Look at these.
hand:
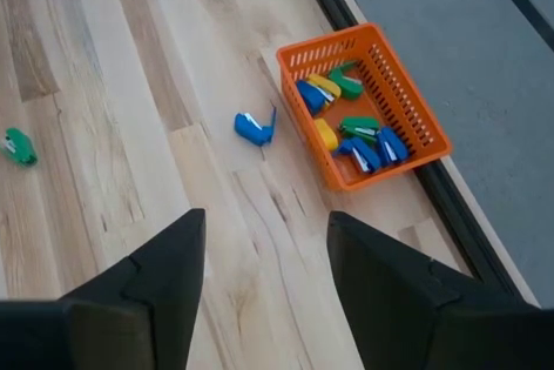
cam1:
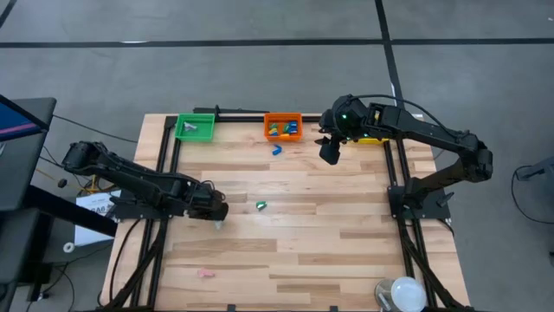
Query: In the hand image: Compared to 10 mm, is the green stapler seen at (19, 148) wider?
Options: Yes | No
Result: Yes
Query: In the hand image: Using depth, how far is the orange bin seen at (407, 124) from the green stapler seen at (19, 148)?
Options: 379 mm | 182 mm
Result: 379 mm
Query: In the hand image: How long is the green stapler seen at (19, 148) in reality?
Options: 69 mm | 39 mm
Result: 39 mm
